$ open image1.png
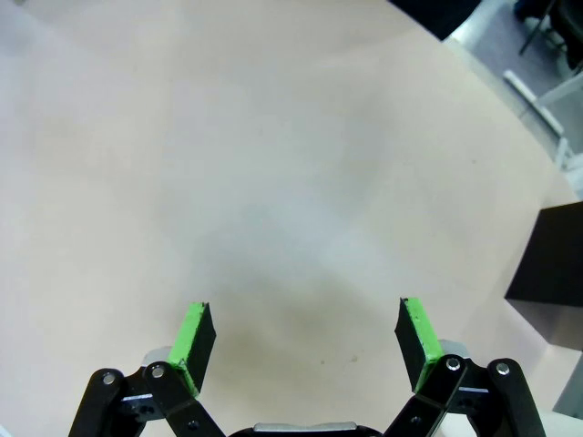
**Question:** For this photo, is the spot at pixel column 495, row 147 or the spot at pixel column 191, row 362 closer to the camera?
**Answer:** The spot at pixel column 191, row 362

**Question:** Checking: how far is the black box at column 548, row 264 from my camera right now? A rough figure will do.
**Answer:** Around 243 millimetres

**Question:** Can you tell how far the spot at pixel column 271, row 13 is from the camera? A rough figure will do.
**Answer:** Around 272 millimetres

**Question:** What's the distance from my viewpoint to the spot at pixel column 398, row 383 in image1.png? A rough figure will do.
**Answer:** Around 255 millimetres

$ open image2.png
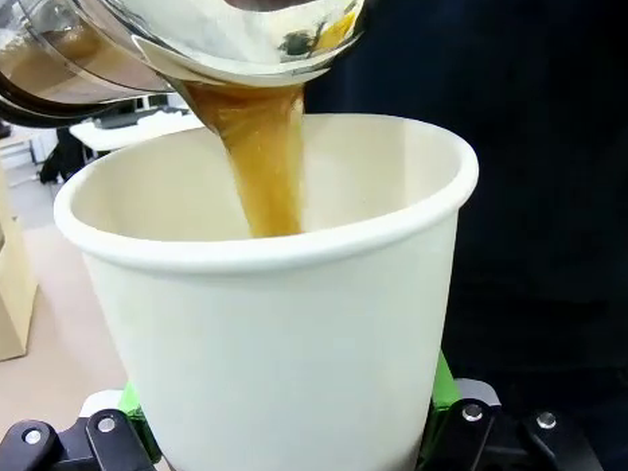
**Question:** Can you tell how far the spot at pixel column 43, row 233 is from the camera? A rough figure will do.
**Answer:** Around 715 millimetres

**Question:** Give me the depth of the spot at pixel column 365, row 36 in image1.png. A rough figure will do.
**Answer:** Around 282 millimetres

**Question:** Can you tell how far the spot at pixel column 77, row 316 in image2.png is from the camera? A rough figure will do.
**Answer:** Around 477 millimetres

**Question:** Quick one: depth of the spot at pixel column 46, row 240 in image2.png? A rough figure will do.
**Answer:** Around 683 millimetres

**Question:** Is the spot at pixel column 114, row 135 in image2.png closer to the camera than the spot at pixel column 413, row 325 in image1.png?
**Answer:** No

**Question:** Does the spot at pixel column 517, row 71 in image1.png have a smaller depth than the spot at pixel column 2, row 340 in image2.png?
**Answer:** No

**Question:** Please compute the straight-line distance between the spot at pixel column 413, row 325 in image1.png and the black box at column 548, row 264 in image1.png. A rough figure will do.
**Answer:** Around 235 millimetres

